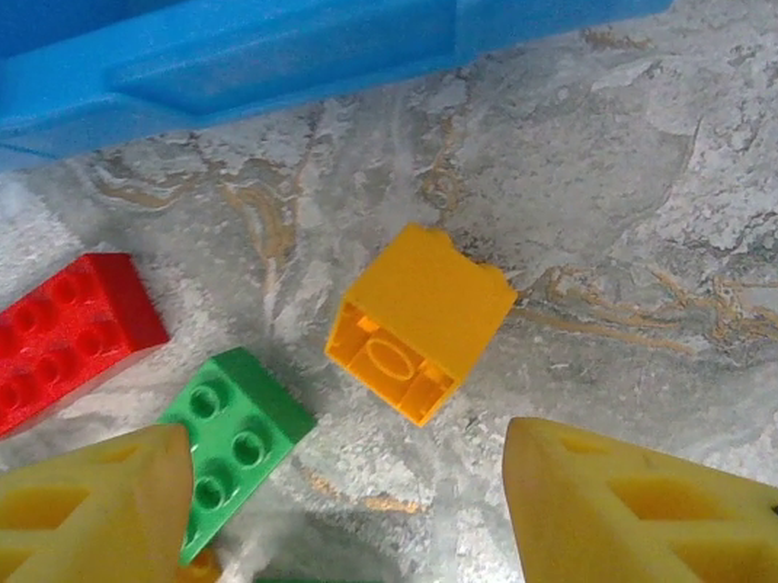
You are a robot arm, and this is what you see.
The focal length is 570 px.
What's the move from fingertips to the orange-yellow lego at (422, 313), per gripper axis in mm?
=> 17 millimeters right, 3 millimeters up, 37 millimeters forward
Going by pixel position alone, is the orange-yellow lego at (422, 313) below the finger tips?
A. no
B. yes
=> A
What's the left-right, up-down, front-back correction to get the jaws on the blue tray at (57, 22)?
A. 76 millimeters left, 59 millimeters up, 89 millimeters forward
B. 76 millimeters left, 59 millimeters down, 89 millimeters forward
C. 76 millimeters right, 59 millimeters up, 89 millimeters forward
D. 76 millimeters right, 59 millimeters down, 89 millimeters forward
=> A
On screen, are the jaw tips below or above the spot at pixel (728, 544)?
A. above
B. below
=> A
